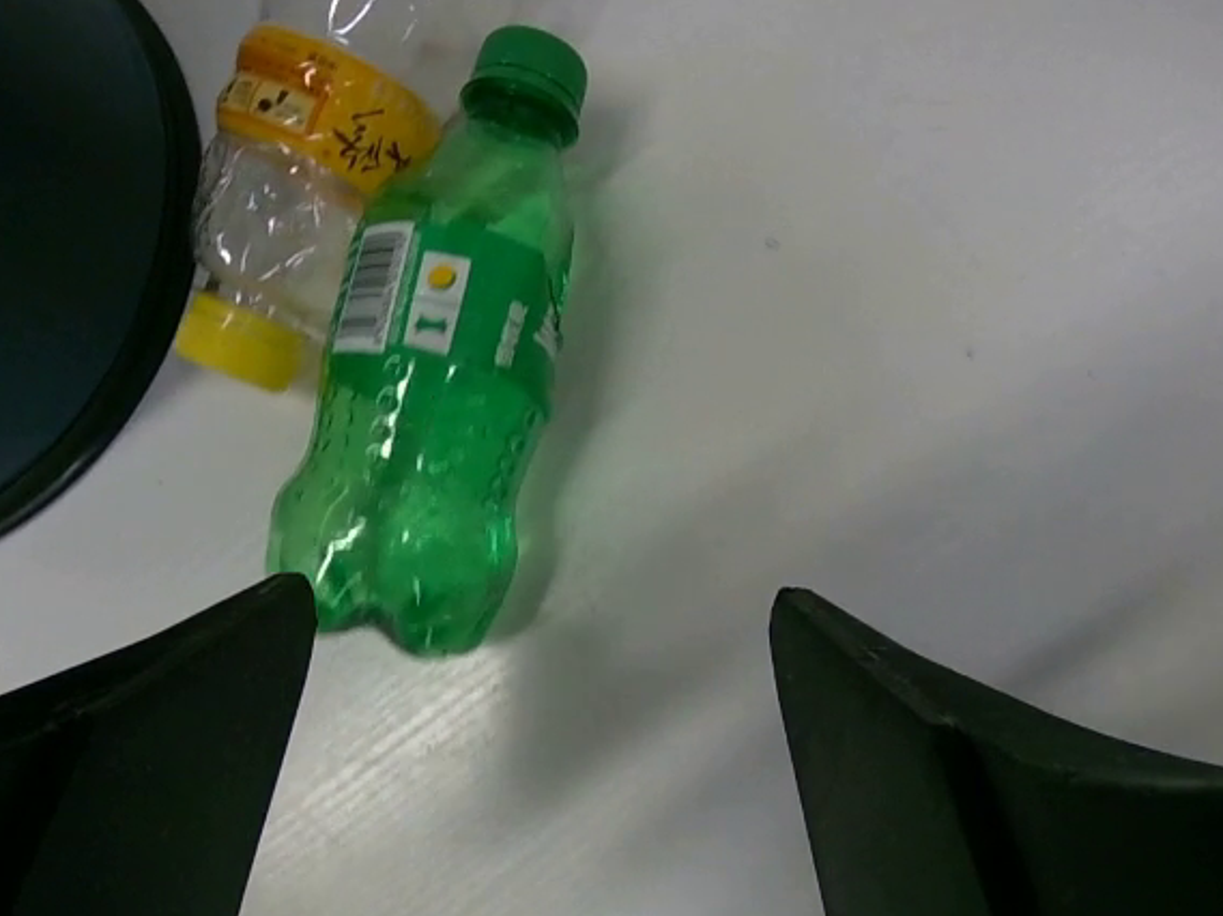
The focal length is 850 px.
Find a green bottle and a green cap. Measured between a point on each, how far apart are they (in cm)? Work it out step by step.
Green bottle: at (392, 514), depth ≈ 19.4 cm
Green cap: at (521, 56), depth ≈ 21.3 cm
Gap in the image plane ≈ 12.0 cm
Depth gap = 21.3 - 19.4 = 1.9 cm
Distance = √(gap in the image plane² + depth gap²) = √(12.0² + 1.9²) = 12.1 cm
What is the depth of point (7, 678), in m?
0.256
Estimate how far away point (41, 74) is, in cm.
21.3
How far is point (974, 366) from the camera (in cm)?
22.8
